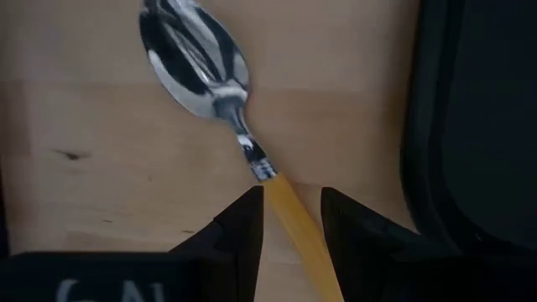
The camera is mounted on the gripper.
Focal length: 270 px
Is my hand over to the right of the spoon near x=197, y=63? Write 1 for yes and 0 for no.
1
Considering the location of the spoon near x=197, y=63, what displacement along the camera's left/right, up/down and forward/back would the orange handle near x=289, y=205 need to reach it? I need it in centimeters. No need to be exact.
left by 5, up by 8, back by 1
